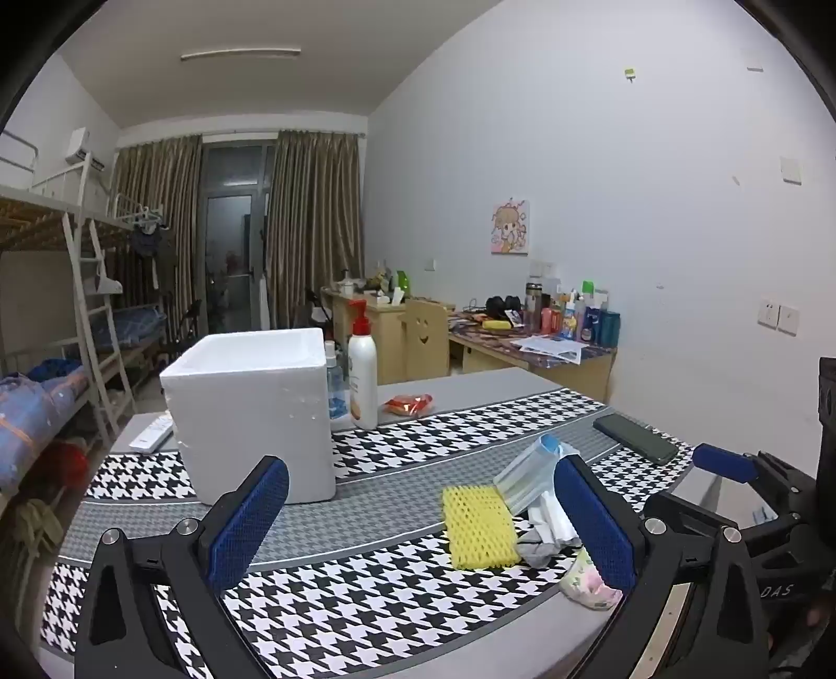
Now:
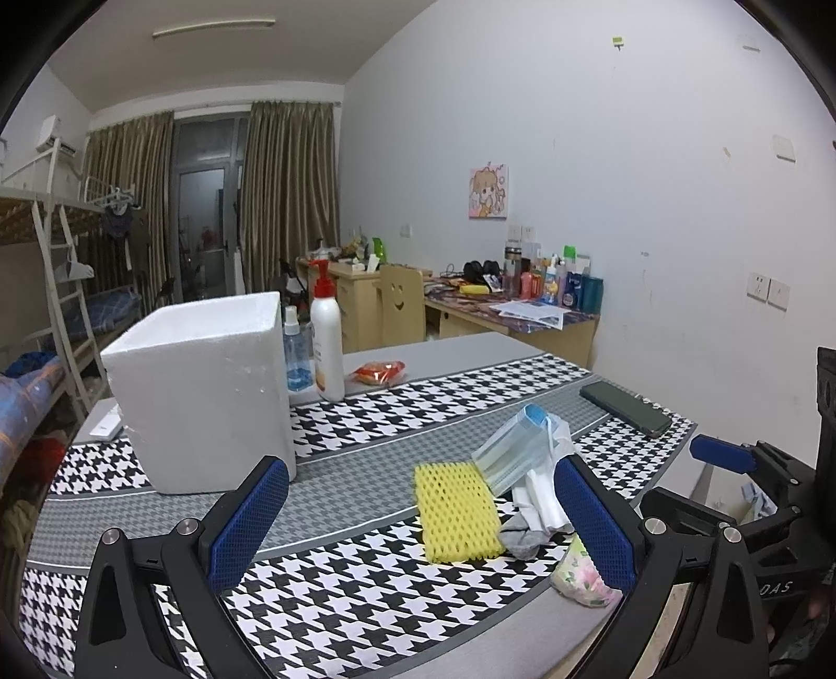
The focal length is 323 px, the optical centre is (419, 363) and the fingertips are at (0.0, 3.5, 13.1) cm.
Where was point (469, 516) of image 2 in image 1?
[490, 530]
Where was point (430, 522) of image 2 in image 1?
[456, 535]
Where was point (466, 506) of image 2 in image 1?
[487, 522]
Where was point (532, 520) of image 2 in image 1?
[545, 535]
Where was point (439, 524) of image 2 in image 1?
[464, 537]
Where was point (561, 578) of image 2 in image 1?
[568, 584]
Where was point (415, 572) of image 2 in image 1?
[442, 576]
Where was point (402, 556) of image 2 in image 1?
[431, 563]
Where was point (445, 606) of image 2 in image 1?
[468, 605]
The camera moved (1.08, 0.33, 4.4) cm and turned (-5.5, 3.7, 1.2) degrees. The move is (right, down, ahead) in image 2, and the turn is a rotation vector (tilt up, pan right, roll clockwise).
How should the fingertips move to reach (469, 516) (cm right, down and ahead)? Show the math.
Match in image 1: (490, 530)
Lens distortion: too large to triangulate
Depth by eye ≈ 23.9 cm
Right of the camera ≈ 4.1 cm
Down from the camera ≈ 12.4 cm
Offset = (right, down, depth) - fingertips = (4.1, 12.4, 23.9) - (0.0, 3.5, 13.1) = (4.1, 8.9, 10.8) cm
Between the fingers? no
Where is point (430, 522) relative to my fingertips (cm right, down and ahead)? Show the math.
Match in image 1: (456, 535)
Lens distortion: too large to triangulate
Depth by eye ≈ 23.5 cm
Right of the camera ≈ 0.9 cm
Down from the camera ≈ 12.7 cm
Offset = (right, down, depth) - fingertips = (0.9, 12.7, 23.5) - (0.0, 3.5, 13.1) = (0.9, 9.2, 10.4) cm
Between the fingers? no
